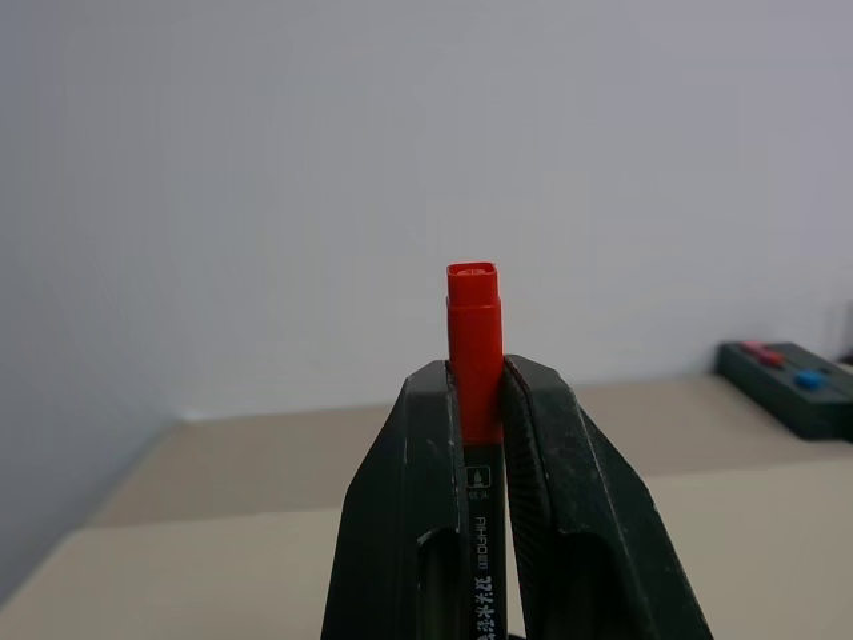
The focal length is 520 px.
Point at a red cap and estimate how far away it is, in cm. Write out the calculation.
Location: (475, 318)
Opposite edges: (471, 263), (481, 442)
Size in pixels = √((481 − 471)² + (442 − 263)²) = 179 px
Actual size ≈ 3.3 cm
Depth = focal length × actual size / size in pixels = 520 × 3.3 / 179 = 9.6 cm
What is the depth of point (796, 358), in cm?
55.7
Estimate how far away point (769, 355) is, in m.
0.57
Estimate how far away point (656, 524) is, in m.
0.06
